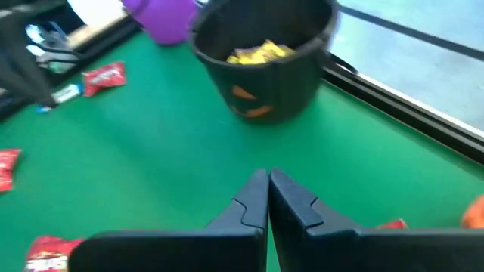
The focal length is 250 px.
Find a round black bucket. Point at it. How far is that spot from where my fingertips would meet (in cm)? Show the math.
Where the fingertips would meet: pixel (269, 177), depth ~ 10.9 cm
Round black bucket: pixel (268, 90), depth ~ 28.0 cm
Ahead = object depth - fingertip depth = 28.0 - 10.9 = 17.1 cm
Right of the fingertips ~ 1.5 cm
Down from the fingertips ~ -7.1 cm
Straight-line distance = sqrt(ahead**2 + right**2 + down**2) = sqrt(17.1**2 + 1.5**2 + (-7.1)**2) = 18.6 cm
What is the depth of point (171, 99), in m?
0.440
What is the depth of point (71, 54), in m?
0.549
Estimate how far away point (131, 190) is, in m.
0.354
